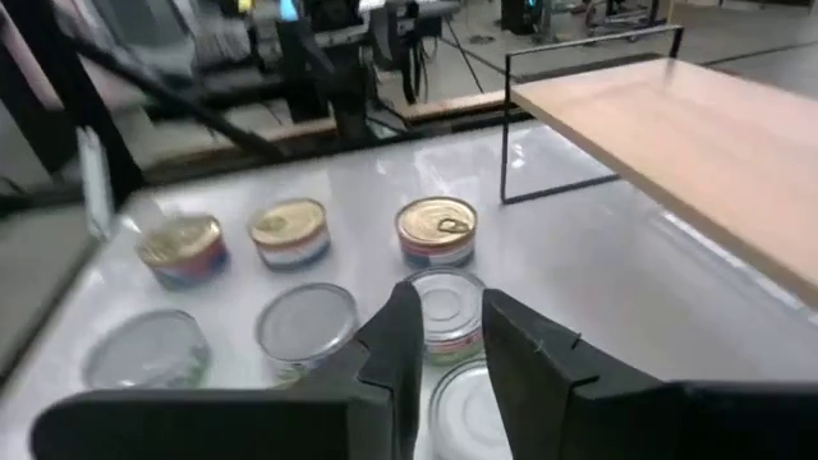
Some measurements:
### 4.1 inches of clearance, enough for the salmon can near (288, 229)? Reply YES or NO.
YES

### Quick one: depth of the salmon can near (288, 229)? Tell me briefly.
About 17.9 inches.

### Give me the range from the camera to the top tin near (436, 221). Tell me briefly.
17.1 inches, roughly.

